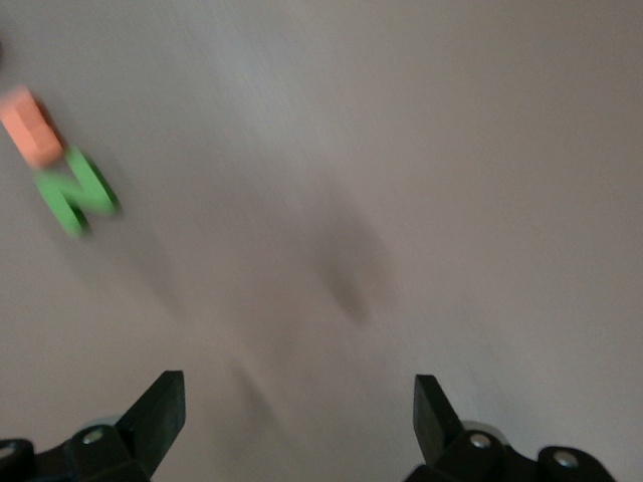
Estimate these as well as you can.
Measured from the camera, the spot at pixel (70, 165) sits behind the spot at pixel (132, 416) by 8.2 centimetres.
